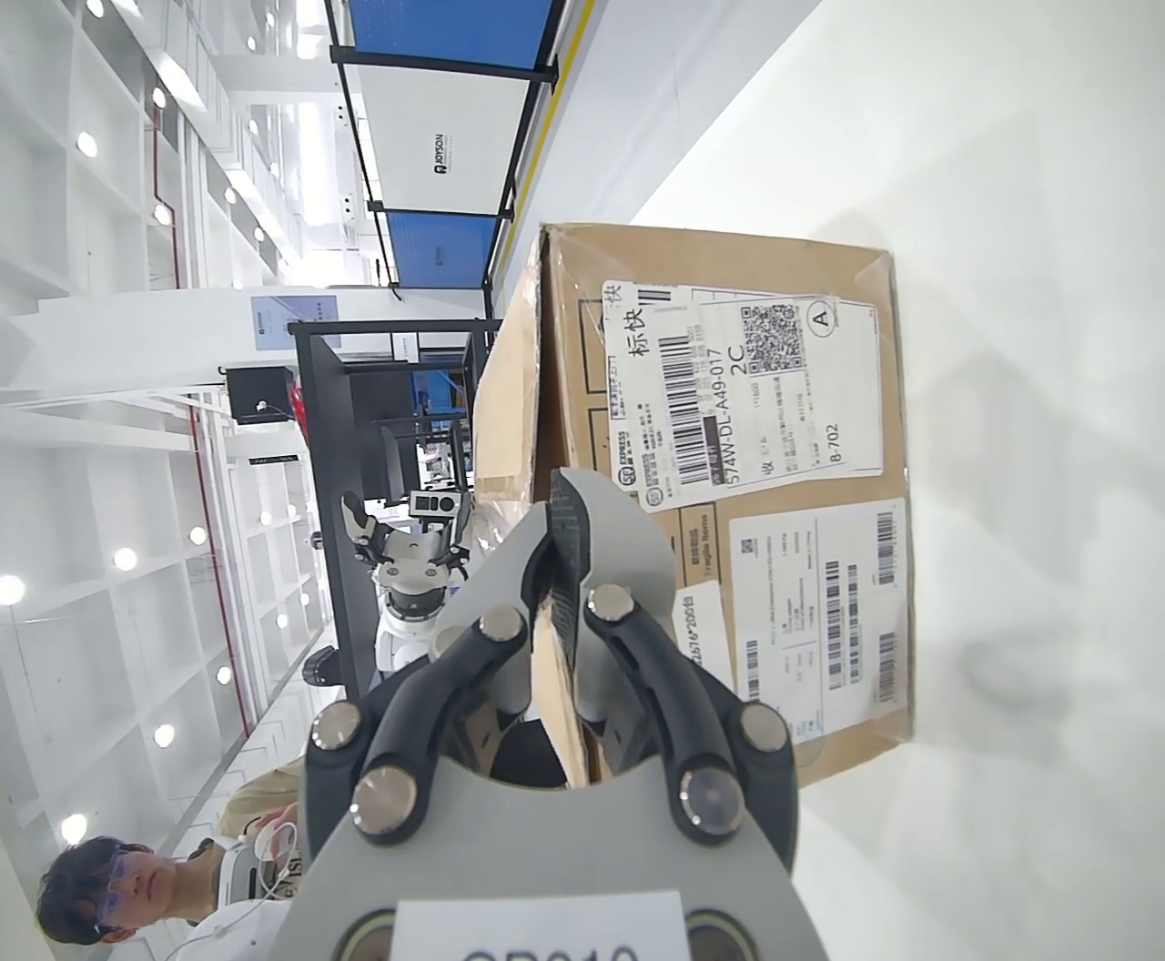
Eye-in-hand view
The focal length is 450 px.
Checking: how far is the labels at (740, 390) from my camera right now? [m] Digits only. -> 0.18
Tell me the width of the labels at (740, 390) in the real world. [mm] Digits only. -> 82
